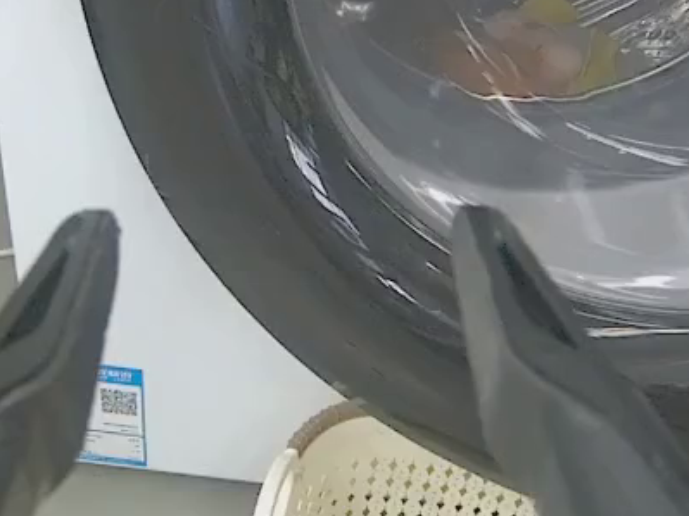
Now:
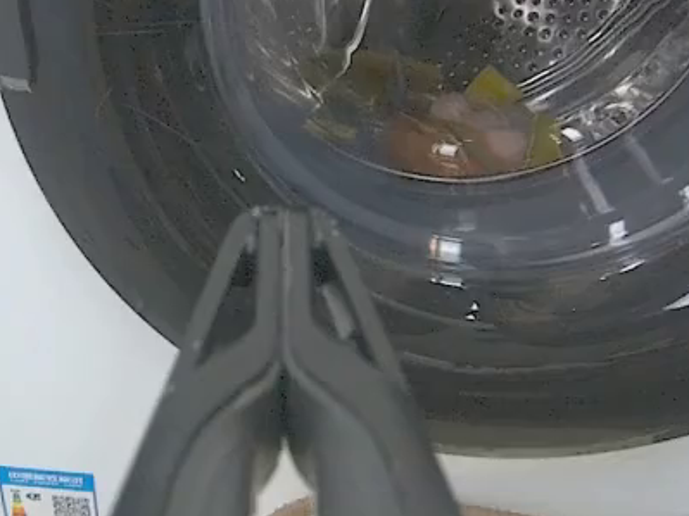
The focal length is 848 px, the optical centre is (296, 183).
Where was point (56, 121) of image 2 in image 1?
[130, 13]
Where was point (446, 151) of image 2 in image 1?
[501, 68]
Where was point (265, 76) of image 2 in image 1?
out of view
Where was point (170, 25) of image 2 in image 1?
out of view
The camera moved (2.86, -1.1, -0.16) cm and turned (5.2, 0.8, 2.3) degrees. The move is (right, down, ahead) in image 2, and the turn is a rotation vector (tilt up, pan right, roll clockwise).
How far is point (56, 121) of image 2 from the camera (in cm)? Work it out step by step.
Match in image 1: (130, 13)
Lens distortion: small
With the camera's turn undone = (130, 13) rotated by (-5.2, -0.8, -2.3) degrees = (115, 98)
Parallax in x = 115 - 56 = 59 px
Pixels from centre = 115 - 296 = -181 px
Depth = (focal length * move right - pixels from centre * move ahead) / parallax = (848 * 2.86 - (-181) * (-0.16)) / 59 = (2425.28 - 28.96) / 59 = 2396.32 / 59 = 40.6 cm
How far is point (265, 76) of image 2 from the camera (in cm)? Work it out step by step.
Match in image 1: out of view, so can't triangulate
Estimated depth ~ 45.0 cm
